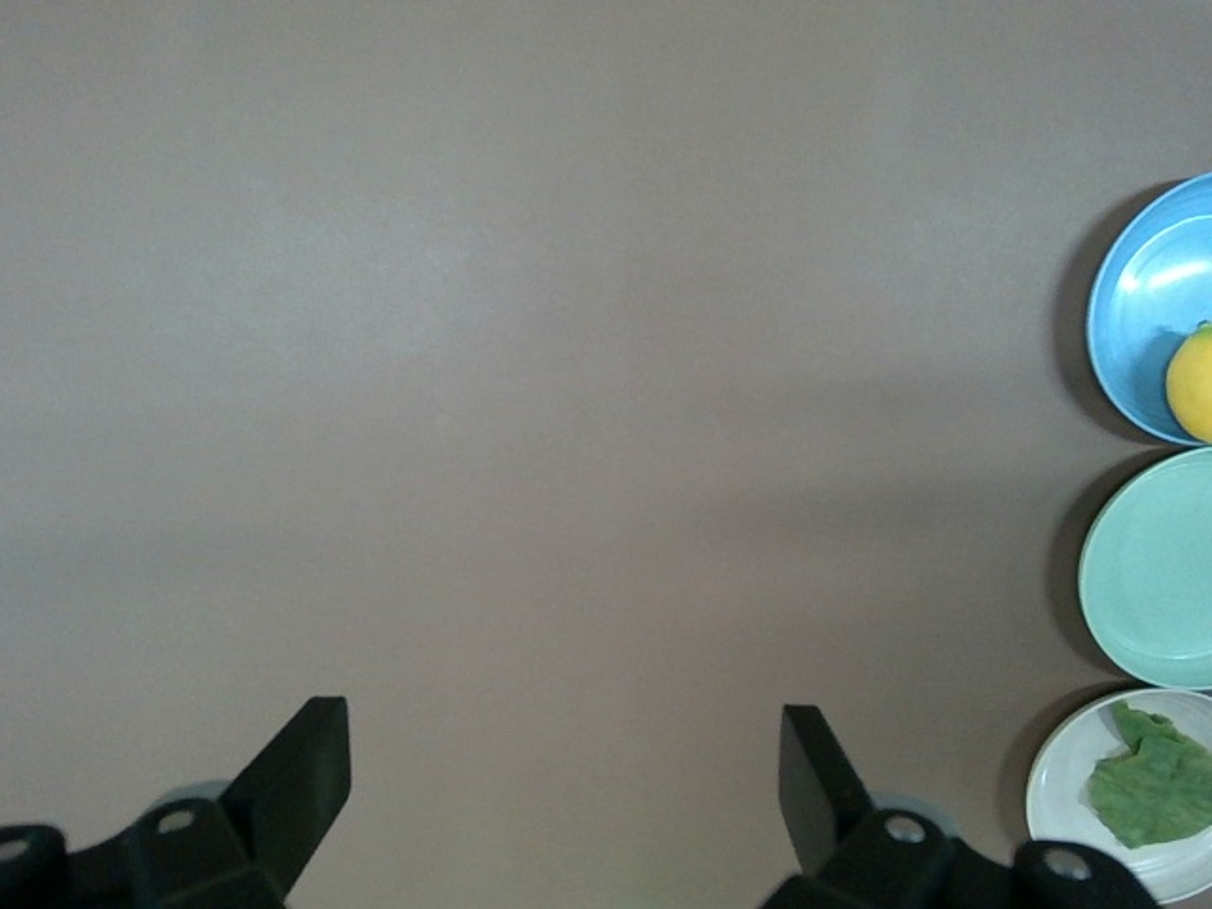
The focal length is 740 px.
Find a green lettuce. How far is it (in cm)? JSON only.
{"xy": [1150, 794], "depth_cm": 59.6}
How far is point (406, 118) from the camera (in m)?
0.530
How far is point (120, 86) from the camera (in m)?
0.529
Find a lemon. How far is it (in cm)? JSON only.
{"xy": [1184, 387], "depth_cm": 51.6}
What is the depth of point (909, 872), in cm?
9.5
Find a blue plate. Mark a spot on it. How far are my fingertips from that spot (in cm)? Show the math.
Where the fingertips would meet: pixel (565, 740), depth ≈ 16.4 cm
Blue plate: pixel (1150, 298), depth ≈ 54.1 cm
Forward = object depth − fingertip depth = 54.1 − 16.4 = 37.7 cm
Right of the fingertips ≈ 41.1 cm
Down from the fingertips ≈ -18.4 cm
Distance = √(forward² + right² + down²) = √(37.7² + 41.1² + (-18.4)²) = 58.7 cm
